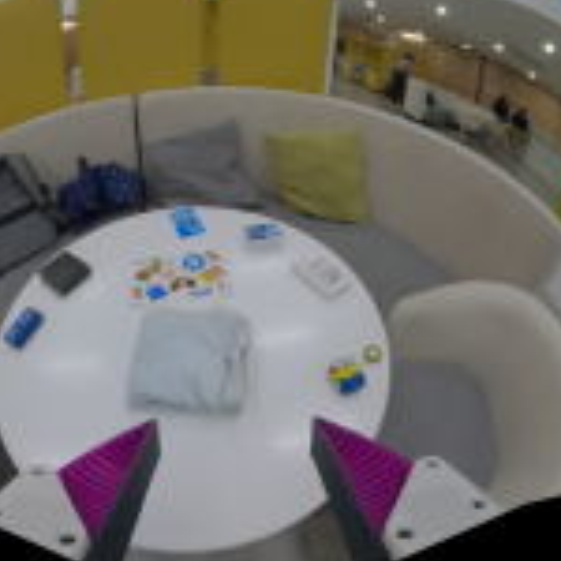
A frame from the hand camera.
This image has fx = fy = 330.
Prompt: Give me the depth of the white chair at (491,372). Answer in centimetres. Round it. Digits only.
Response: 78

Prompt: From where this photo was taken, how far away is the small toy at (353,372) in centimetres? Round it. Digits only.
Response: 54

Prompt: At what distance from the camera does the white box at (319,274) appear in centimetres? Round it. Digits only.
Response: 71

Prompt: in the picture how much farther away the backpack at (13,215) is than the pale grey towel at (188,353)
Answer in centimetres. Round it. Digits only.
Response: 40

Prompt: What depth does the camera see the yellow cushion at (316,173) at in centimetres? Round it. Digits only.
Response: 131

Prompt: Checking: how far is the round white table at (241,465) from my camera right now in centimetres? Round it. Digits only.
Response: 43

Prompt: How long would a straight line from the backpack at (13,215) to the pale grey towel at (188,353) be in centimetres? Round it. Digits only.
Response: 103

